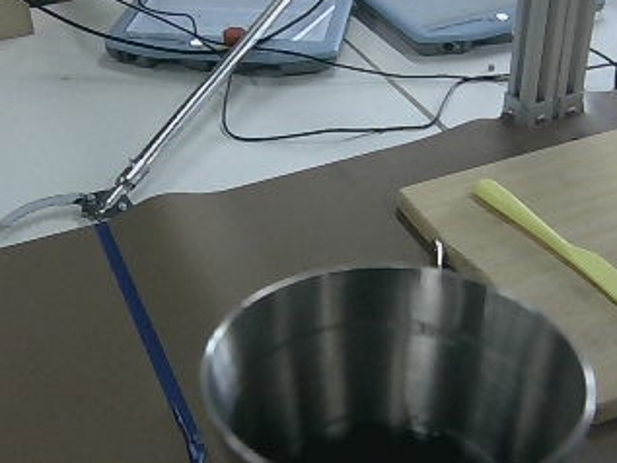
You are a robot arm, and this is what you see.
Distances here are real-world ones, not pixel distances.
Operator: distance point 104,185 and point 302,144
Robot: 0.215 m
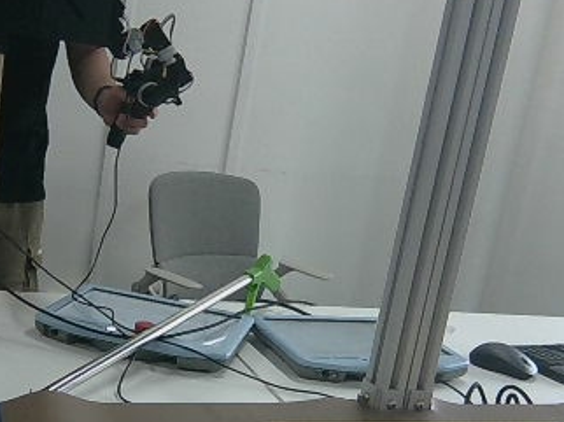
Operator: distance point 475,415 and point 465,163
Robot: 0.265 m
